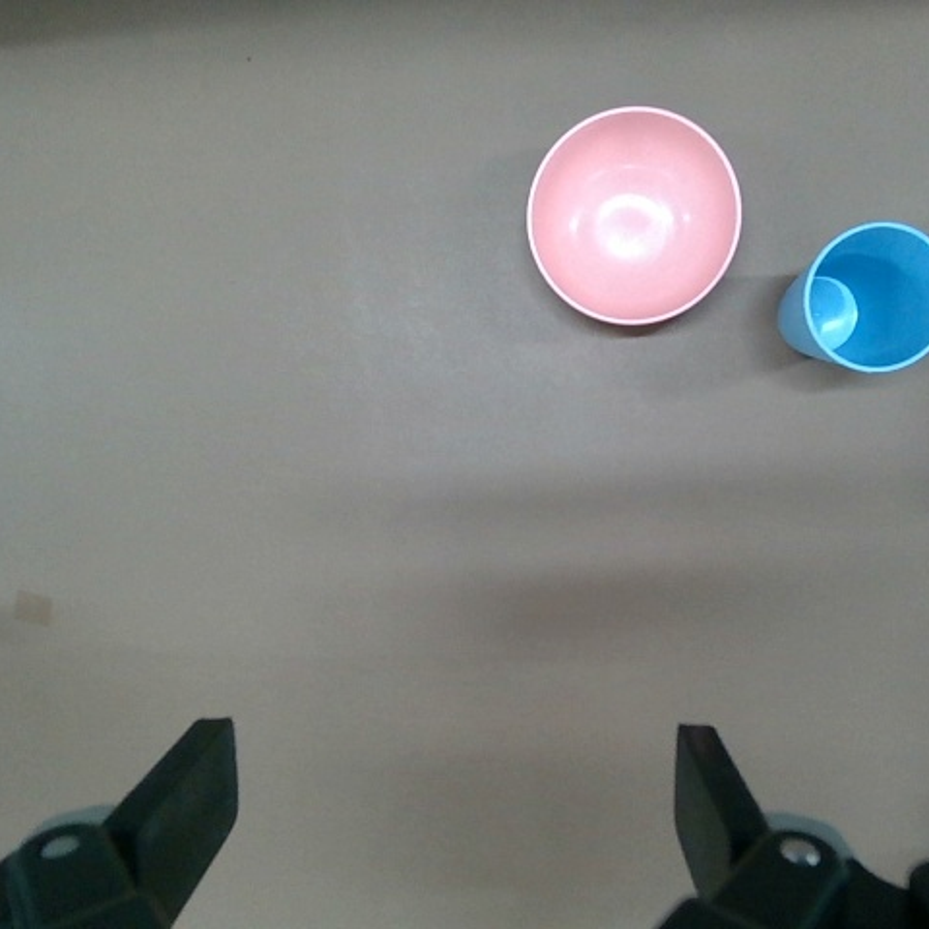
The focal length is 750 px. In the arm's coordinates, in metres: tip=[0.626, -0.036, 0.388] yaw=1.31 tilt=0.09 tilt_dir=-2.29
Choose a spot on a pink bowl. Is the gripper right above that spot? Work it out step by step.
Pink bowl: pixel (633, 198)
Spot straight below the gripper: (535, 507)
Offset right in the image ≈ 0.072 m
Offset up in the image ≈ 0.216 m
Image right, in the arm's axes = (cos(yaw), sin(yaw)) = (cos(1.31), sin(1.31)) = (0.258, 0.966)
Image up, in the arm's axes = (-sin(yaw), cos(yaw)) = (-0.966, 0.258)
Move = offset right * image right + offset up * image up = 0.072 * (0.258, 0.966) + 0.216 * (-0.966, 0.258) = (-0.190, 0.125) m
Goal = tip + move = (0.626, -0.036) + (-0.190, 0.125) = (0.436, 0.089) m
Distance to move = sqrt((-0.190)^2 + 0.125^2) = 0.227 m
Lined up (within 0.02 m)? 0.227 >= 0.02, so no
